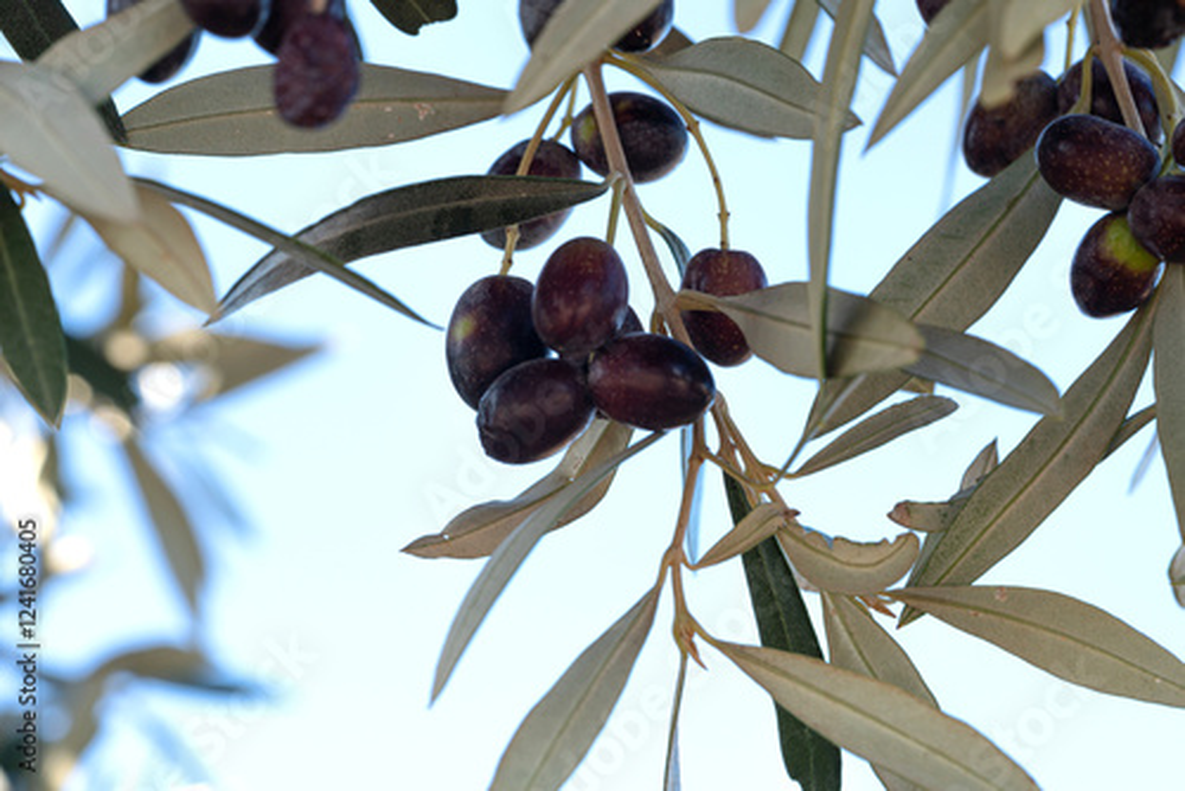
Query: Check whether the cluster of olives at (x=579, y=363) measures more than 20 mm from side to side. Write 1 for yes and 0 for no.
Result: 1
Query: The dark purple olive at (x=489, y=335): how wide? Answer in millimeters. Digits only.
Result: 15
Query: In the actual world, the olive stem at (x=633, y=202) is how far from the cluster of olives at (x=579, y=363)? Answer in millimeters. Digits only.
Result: 28
